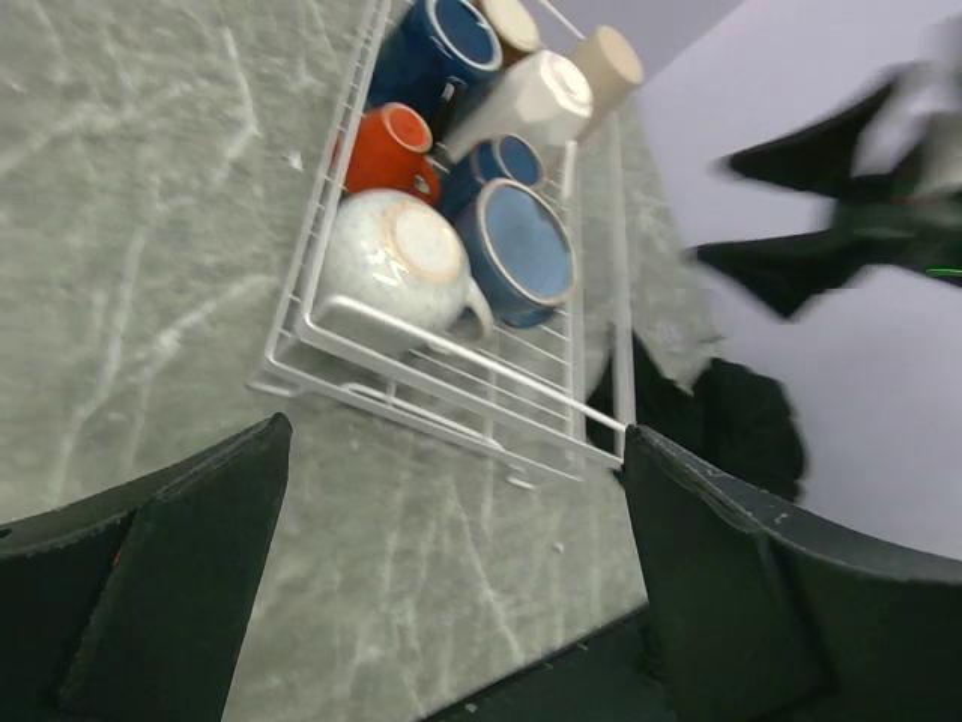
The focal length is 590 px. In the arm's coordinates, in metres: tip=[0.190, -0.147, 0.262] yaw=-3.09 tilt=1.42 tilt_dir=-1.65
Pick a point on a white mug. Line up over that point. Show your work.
White mug: pixel (538, 101)
Where the gripper would land: (179, 560)
Gap right in the picture ≈ 0.142 m
Gap up in the picture ≈ 0.340 m
Picture right, in the arm's axes = (cos(yaw), sin(yaw)) = (cos(-3.09), sin(-3.09)) = (-0.999, -0.052)
Picture up, in the arm's axes = (-sin(yaw), cos(yaw)) = (0.052, -0.999)
Move = gap right × picture right + gap up × picture up = 0.142 × (-0.999, -0.052) + 0.340 × (0.052, -0.999) = (-0.124, -0.347) m
New position = tip + move = (0.190, -0.147) + (-0.124, -0.347) = (0.066, -0.494) m
Length of the move = √((-0.124)² + (-0.347)²) = 0.368 m
Lined up already (within 0.02 m)? 0.368 ≥ 0.02, so no
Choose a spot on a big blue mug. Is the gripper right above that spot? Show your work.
Big blue mug: pixel (442, 51)
Where the gripper would land: (179, 560)
Gap right in the picture ≈ 0.061 m
Gap up in the picture ≈ 0.344 m
Picture right, in the arm's axes = (cos(yaw), sin(yaw)) = (cos(-3.09), sin(-3.09)) = (-0.999, -0.052)
Picture up, in the arm's axes = (-sin(yaw), cos(yaw)) = (0.052, -0.999)
Move = gap right × picture right + gap up × picture up = 0.061 × (-0.999, -0.052) + 0.344 × (0.052, -0.999) = (-0.043, -0.347) m
New position = tip + move = (0.190, -0.147) + (-0.043, -0.347) = (0.147, -0.494) m
Length of the move = √((-0.043)² + (-0.347)²) = 0.350 m
Lined up (within 0.02 m)? 0.350 ≥ 0.02, so no
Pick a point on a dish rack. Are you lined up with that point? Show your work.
Dish rack: pixel (513, 376)
Where the gripper would land: (179, 560)
Gap right in the picture ≈ 0.117 m
Gap up in the picture ≈ 0.096 m
Picture right, in the arm's axes = (cos(yaw), sin(yaw)) = (cos(-3.09), sin(-3.09)) = (-0.999, -0.052)
Picture up, in the arm's axes = (-sin(yaw), cos(yaw)) = (0.052, -0.999)
Move = gap right × picture right + gap up × picture up = 0.117 × (-0.999, -0.052) + 0.096 × (0.052, -0.999) = (-0.112, -0.102) m
New position = tip + move = (0.190, -0.147) + (-0.112, -0.102) = (0.078, -0.249) m
Length of the move = √((-0.112)² + (-0.102)²) = 0.151 m
Lined up (within 0.02 m)? 0.151 ≥ 0.02, so no
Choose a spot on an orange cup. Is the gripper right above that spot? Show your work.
Orange cup: pixel (393, 143)
Where the gripper would land: (179, 560)
Gap right in the picture ≈ 0.047 m
Gap up in the picture ≈ 0.267 m
Picture right, in the arm's axes = (cos(yaw), sin(yaw)) = (cos(-3.09), sin(-3.09)) = (-0.999, -0.052)
Picture up, in the arm's axes = (-sin(yaw), cos(yaw)) = (0.052, -0.999)
Move = gap right × picture right + gap up × picture up = 0.047 × (-0.999, -0.052) + 0.267 × (0.052, -0.999) = (-0.033, -0.269) m
New position = tip + move = (0.190, -0.147) + (-0.033, -0.269) = (0.157, -0.416) m
Length of the move = √((-0.033)² + (-0.269)²) = 0.271 m
Lined up (within 0.02 m)? 0.271 ≥ 0.02, so no
